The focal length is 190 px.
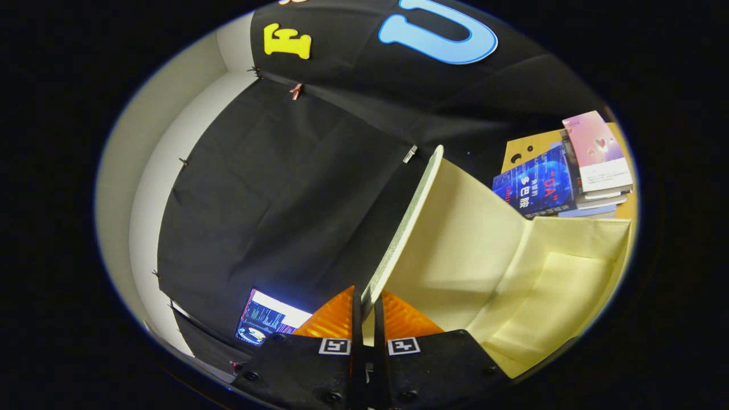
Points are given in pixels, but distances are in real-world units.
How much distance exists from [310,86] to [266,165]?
0.568 m

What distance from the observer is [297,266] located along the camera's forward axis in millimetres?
762

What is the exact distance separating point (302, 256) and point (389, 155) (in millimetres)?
669

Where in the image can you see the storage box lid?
(405,228)

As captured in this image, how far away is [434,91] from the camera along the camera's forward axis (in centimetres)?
53.9

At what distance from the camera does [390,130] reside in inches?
33.38

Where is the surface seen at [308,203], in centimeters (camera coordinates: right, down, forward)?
(-26.4, -4.4, 78.5)

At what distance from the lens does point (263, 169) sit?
2.516 feet

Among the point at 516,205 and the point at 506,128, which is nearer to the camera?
the point at 516,205

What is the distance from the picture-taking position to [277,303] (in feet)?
2.067

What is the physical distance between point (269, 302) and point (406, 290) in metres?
0.731

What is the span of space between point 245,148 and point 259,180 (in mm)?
241

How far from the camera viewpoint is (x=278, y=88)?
79.1 centimetres

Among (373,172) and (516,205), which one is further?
(373,172)

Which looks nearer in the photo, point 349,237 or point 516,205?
point 516,205

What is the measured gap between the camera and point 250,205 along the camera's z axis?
2.453ft

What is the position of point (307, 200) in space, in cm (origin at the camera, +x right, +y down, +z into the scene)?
(-27.2, -6.1, 78.4)

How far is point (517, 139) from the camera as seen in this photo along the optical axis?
1.624ft
